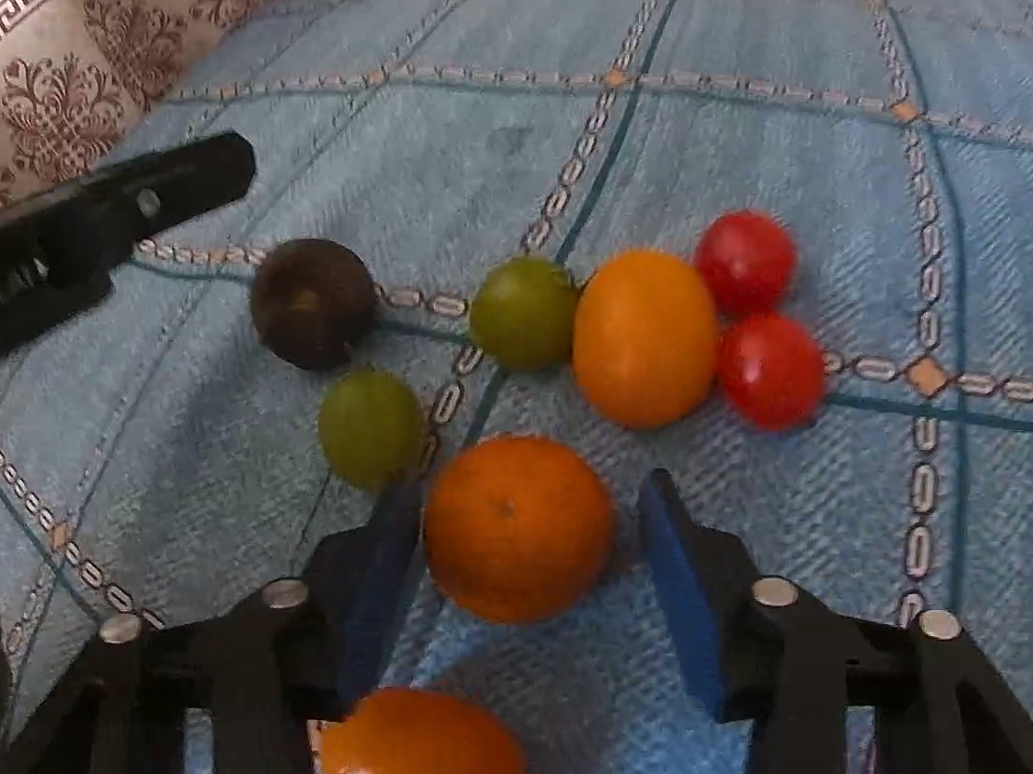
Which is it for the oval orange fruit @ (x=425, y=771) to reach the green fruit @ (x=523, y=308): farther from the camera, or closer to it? farther
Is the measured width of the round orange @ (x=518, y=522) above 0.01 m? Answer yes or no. yes
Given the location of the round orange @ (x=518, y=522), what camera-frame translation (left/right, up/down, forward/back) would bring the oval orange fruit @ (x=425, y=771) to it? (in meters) 0.016 to the right, then 0.042 up, then 0.022 forward
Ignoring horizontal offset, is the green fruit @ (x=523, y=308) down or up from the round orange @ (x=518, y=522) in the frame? up
